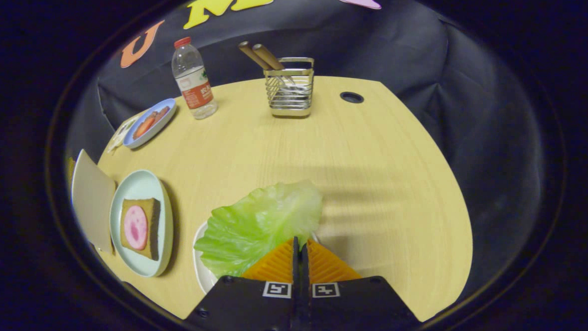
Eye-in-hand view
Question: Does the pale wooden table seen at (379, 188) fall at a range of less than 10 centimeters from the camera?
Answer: No.

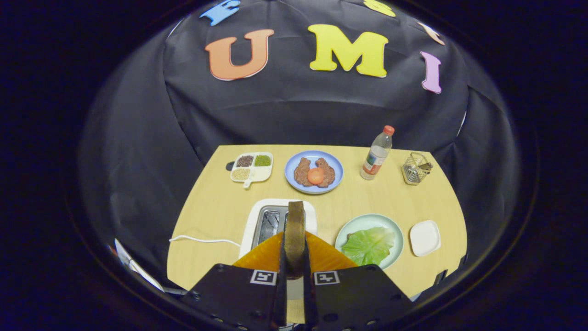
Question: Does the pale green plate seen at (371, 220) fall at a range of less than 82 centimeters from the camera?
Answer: Yes.

